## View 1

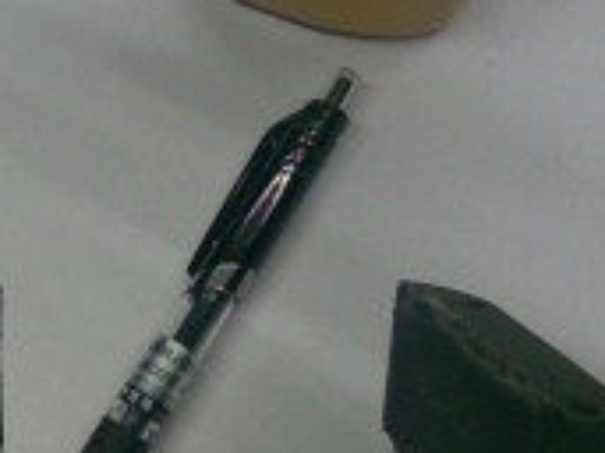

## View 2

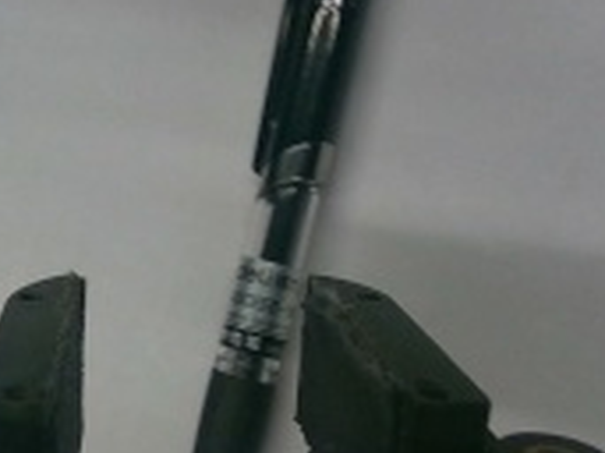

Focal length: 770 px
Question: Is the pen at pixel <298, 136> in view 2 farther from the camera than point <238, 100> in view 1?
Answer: no

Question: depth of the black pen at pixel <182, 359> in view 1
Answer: 15.9cm

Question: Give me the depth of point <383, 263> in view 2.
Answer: 14.1cm

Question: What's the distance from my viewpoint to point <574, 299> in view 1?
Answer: 17.1cm

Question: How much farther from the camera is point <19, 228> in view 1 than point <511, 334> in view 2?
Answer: 5.0cm

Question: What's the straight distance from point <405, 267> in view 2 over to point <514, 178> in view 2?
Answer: 2.2cm

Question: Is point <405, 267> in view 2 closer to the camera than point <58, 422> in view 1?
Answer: yes

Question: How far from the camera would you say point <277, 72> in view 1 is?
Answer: 19.7cm

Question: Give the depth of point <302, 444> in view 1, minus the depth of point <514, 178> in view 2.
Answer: 2.3cm

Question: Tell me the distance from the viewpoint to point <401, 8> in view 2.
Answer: 14.8cm

